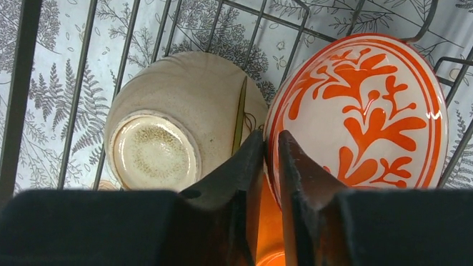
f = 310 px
How far must I translate sideways so my jaws align with the beige bowl seen at (181, 116)? Round it. -> left by 5 centimeters
How far must I translate sideways so my jaws align with the red-patterned bowl seen at (366, 109)? Round it. -> right by 6 centimeters
Is the dish rack seen at (23, 51) less than 8 centimeters away from the gripper tips or not? -> no
